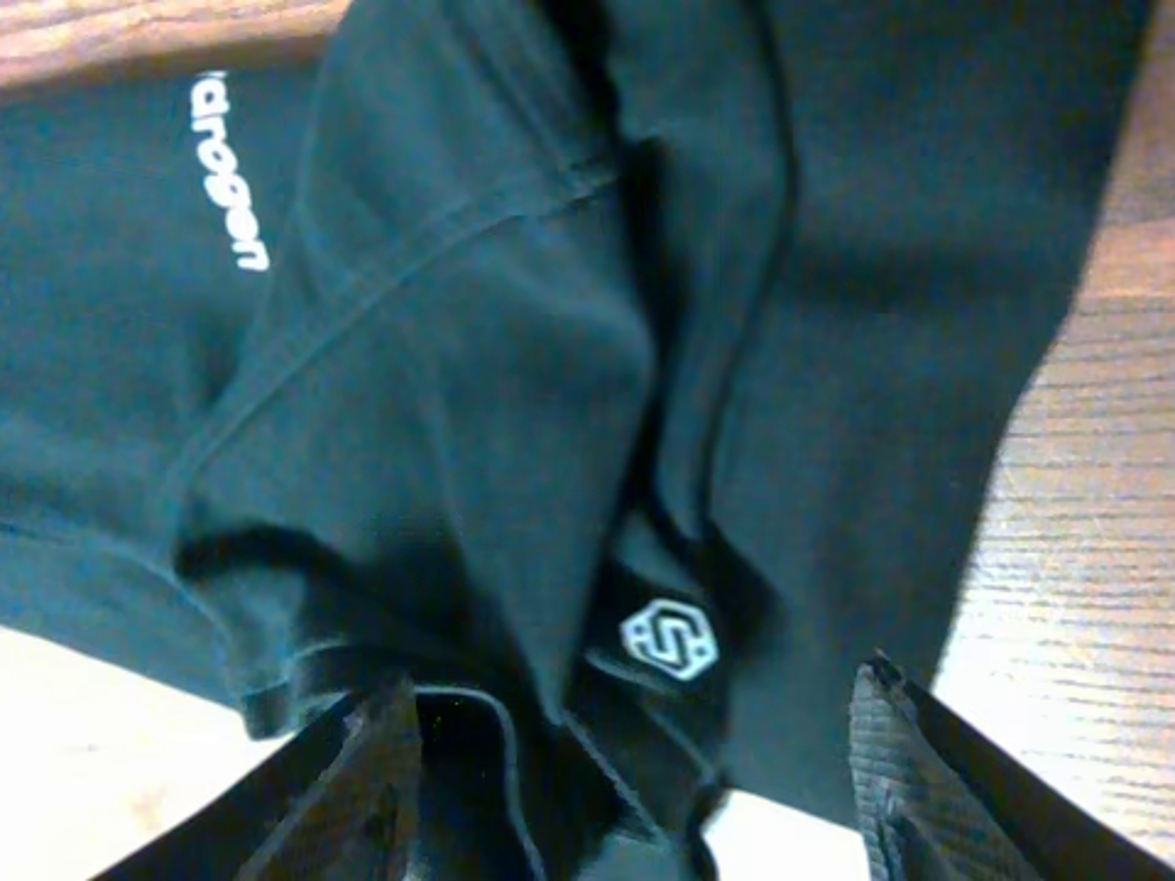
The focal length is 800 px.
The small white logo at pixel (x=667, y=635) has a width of one inch.
